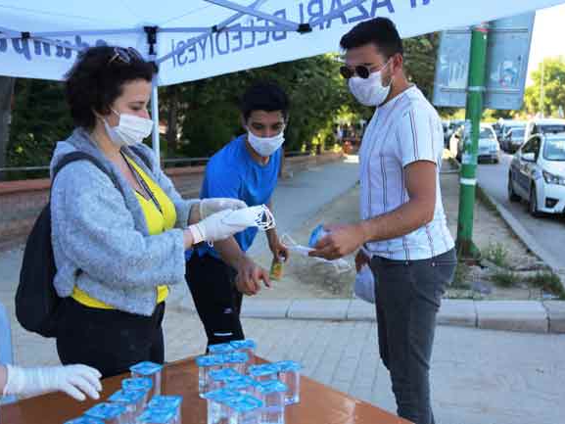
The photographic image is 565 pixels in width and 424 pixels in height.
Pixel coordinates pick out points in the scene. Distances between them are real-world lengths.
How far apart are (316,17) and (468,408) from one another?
274 centimetres

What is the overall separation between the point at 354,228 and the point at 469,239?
5.43m

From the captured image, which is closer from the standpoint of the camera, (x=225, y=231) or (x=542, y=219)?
(x=225, y=231)

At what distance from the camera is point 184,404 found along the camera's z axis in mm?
1796

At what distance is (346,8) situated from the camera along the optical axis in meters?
3.24

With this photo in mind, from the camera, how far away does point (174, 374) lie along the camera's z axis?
6.67 feet

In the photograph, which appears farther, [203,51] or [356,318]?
[356,318]

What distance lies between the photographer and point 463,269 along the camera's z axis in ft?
21.3

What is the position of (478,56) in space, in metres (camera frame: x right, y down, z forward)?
(2.38, -1.89, 6.67)

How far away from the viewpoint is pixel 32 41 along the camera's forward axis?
4365mm

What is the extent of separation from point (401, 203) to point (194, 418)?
1148 millimetres

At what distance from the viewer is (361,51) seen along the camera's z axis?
7.43 feet

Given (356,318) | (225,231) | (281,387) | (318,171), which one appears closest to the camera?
(281,387)

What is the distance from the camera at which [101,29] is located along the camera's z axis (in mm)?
4389

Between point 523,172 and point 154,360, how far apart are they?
11578 millimetres

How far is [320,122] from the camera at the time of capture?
20.9 meters

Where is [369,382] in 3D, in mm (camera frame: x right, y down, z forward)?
(641, 1253, 4044)

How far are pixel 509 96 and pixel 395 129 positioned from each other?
17.3ft

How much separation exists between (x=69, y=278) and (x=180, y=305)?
4067 mm

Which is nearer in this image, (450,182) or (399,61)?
(399,61)

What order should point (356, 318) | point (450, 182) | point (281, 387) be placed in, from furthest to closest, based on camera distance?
1. point (450, 182)
2. point (356, 318)
3. point (281, 387)

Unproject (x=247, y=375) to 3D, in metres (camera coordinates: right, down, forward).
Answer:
(-0.11, 0.53, 1.78)

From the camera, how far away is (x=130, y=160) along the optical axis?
2142 millimetres
